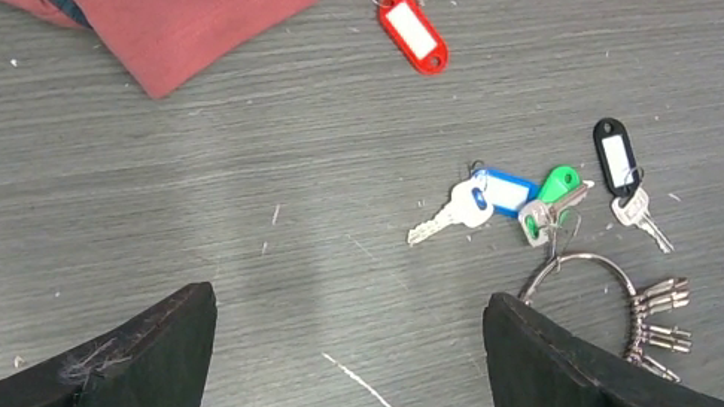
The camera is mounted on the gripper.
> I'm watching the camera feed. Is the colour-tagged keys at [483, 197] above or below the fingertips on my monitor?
above
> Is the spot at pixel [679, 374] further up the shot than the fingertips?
no
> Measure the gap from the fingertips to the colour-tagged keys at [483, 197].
~19.2 cm
